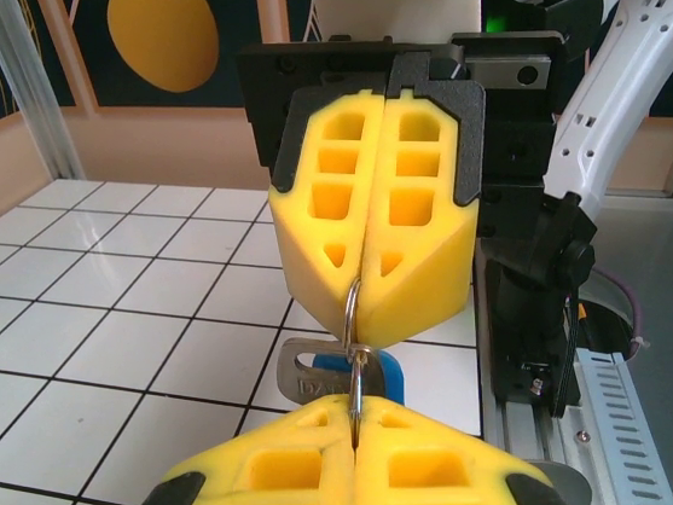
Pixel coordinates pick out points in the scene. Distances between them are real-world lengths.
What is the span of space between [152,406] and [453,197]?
0.400 m

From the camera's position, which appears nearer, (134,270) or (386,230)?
(386,230)

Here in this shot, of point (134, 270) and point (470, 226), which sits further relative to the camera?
point (134, 270)

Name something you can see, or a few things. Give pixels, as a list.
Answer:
- keyring (349, 318)
- key (319, 376)

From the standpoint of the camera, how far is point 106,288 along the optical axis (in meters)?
0.571

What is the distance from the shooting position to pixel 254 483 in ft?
0.229

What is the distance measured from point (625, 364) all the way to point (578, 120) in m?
0.228

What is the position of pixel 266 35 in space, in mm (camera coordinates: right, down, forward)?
(-101, -314, 688)

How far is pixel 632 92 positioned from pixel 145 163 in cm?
74.8

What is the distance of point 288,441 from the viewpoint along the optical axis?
7.4 centimetres

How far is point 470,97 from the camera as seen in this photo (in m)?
0.123

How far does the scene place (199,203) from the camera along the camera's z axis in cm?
73.0

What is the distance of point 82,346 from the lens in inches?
19.39

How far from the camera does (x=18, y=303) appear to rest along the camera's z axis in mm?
553

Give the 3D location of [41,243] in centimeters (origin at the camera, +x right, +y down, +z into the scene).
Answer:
(-40.7, -1.2, 66.0)

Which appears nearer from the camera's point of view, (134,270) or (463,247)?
(463,247)

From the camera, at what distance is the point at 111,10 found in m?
0.711
